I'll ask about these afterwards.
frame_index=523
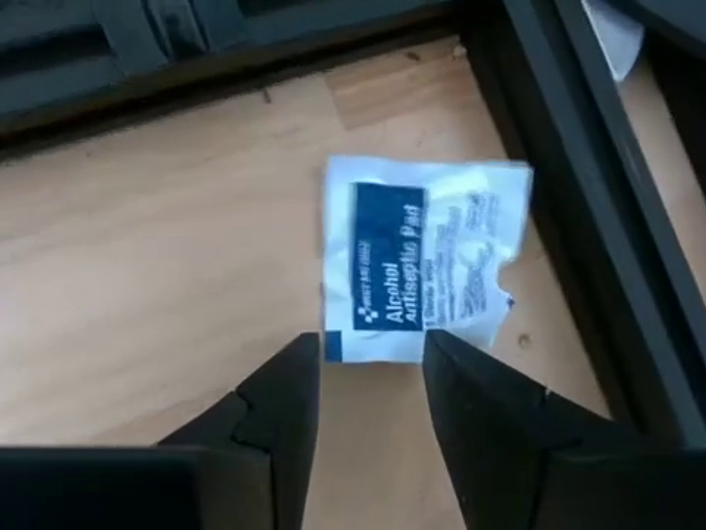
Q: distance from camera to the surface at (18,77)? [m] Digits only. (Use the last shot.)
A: 0.083
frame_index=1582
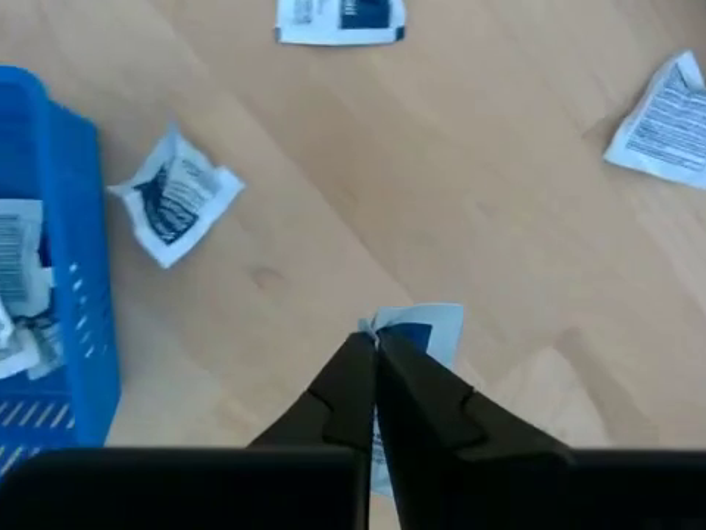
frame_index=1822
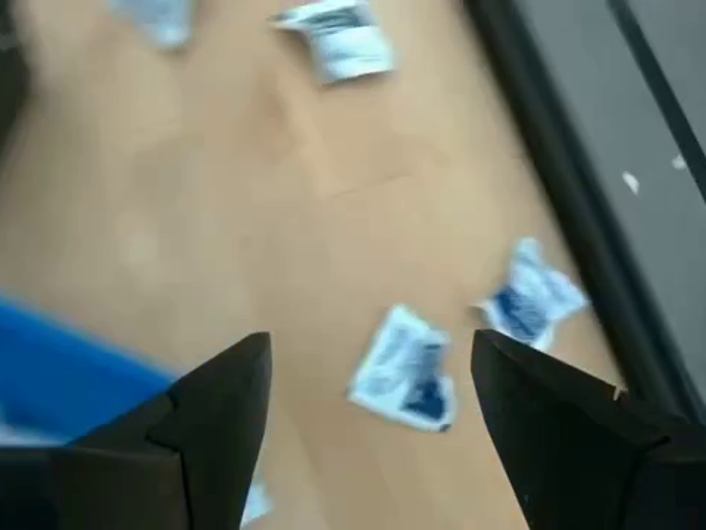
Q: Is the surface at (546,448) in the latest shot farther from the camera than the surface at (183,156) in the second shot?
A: nope
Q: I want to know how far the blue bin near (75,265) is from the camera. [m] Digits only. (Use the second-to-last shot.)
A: 0.156
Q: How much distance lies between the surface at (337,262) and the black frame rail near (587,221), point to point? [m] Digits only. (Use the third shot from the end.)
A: 0.060
